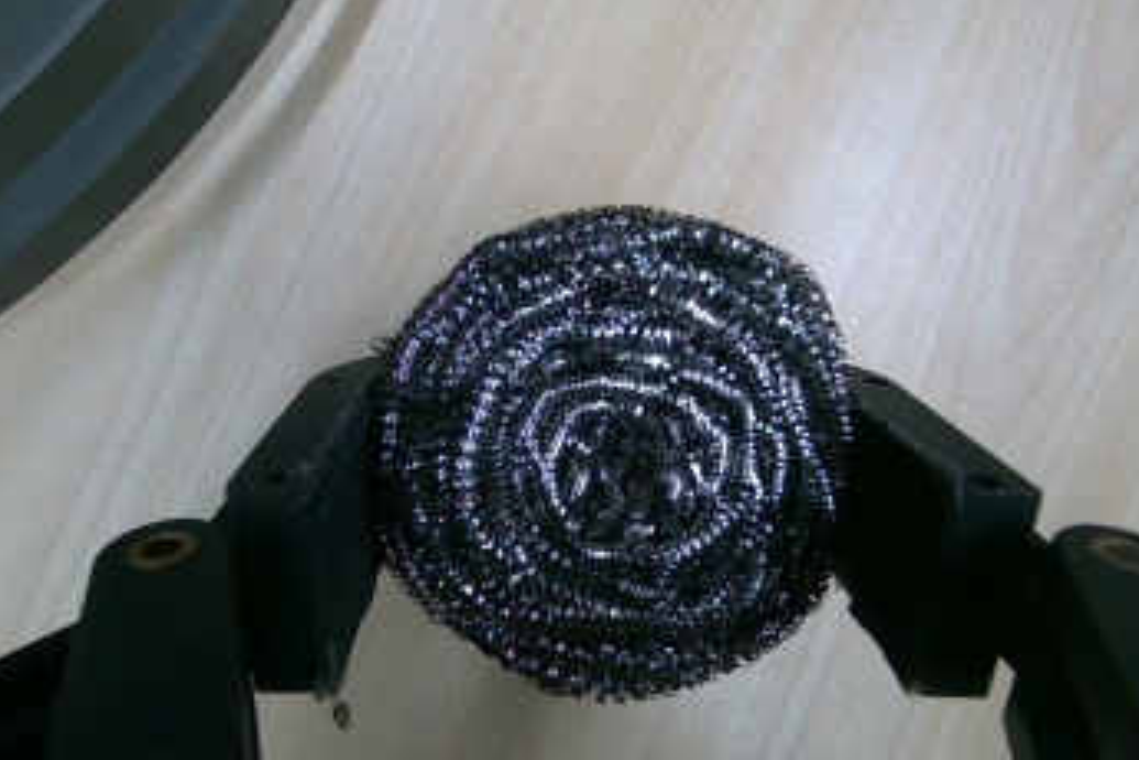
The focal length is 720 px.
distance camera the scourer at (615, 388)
around 8.1 cm
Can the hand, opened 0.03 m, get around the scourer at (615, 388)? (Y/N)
N
